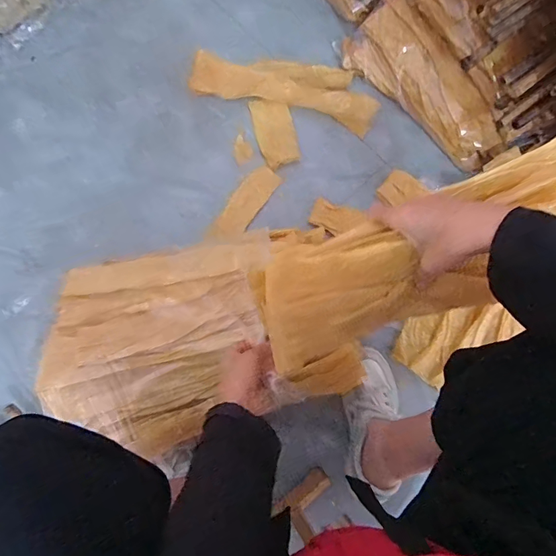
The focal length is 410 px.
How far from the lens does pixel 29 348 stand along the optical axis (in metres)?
0.726

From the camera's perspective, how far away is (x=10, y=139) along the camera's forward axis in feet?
2.639

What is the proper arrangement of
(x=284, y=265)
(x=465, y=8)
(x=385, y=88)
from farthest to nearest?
(x=385, y=88), (x=465, y=8), (x=284, y=265)

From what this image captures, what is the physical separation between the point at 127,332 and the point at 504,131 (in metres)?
0.761

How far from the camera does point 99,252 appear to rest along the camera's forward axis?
77.6cm

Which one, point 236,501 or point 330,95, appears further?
point 330,95

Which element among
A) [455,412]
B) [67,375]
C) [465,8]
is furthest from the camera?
[465,8]

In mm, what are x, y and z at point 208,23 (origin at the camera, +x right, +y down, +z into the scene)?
(-149, -546, 887)

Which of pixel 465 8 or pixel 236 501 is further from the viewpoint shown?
pixel 465 8

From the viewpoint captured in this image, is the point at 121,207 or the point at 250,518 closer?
the point at 250,518

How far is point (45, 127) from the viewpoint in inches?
31.84

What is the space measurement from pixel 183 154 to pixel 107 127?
161 millimetres

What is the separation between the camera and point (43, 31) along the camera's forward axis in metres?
0.855

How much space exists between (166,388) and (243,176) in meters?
0.422

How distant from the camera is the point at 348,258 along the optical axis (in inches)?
15.67

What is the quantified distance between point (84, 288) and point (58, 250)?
0.653ft

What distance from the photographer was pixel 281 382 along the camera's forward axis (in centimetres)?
56.1

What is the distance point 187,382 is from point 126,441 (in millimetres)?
117

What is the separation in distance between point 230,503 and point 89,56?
89.3 centimetres

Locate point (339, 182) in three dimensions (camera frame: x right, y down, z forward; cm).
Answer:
(11.7, -18.3, 78.9)

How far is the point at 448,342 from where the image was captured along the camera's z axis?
2.382ft

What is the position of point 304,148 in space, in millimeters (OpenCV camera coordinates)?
(52, -253, 810)

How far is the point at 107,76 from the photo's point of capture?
85.7 cm
